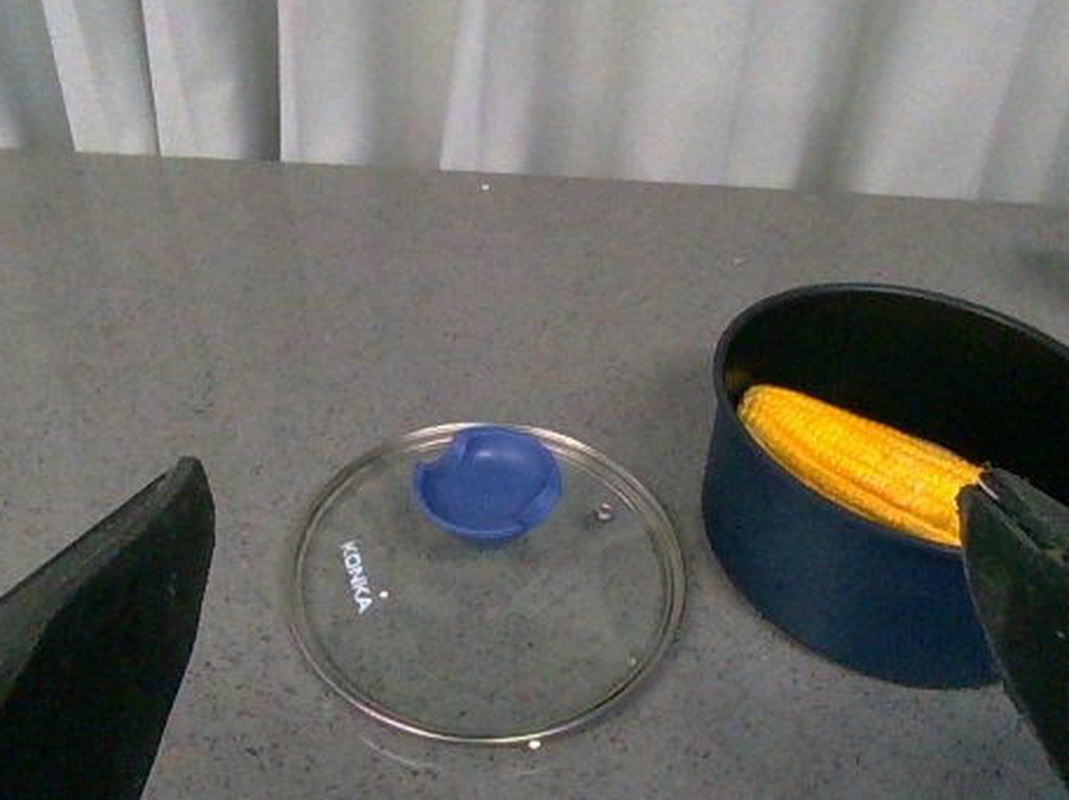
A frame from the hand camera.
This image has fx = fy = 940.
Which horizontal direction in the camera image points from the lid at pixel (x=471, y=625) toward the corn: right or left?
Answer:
Right.
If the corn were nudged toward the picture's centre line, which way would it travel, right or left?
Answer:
Left.
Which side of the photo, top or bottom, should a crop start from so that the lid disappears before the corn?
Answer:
Bottom.
